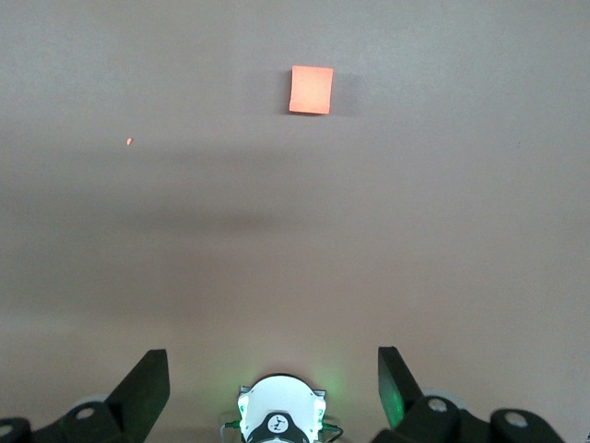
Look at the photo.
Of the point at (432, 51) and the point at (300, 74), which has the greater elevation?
the point at (300, 74)
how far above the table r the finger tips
0.481 m
